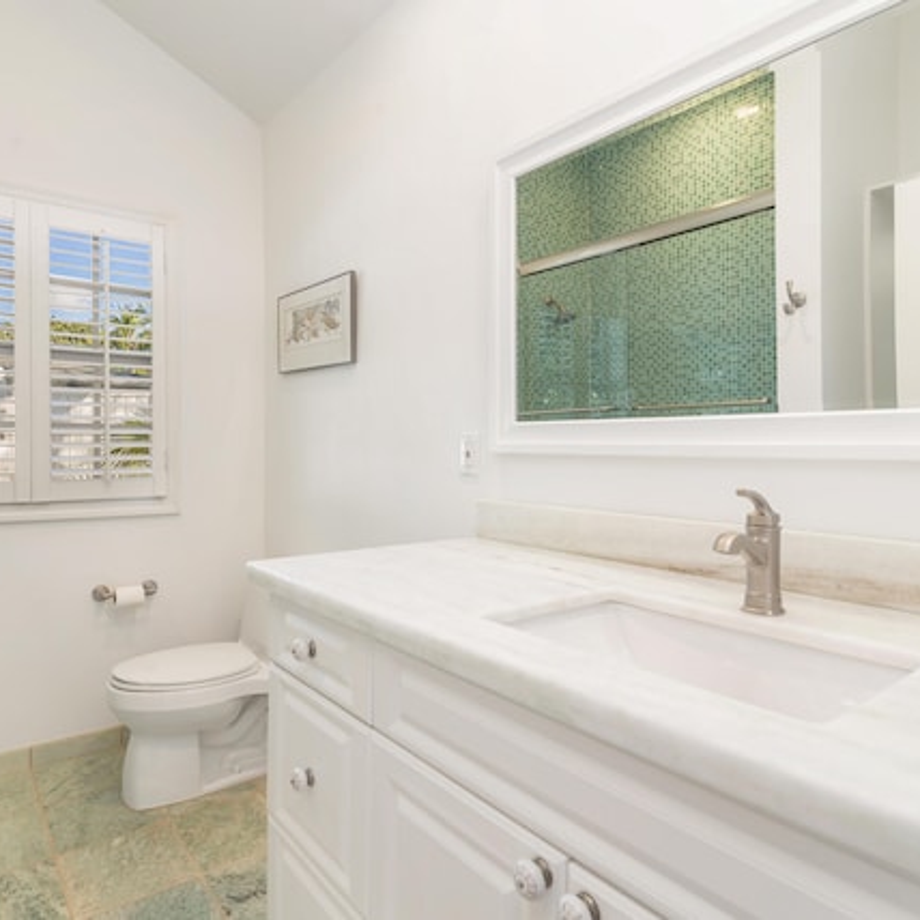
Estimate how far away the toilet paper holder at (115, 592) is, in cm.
237.6
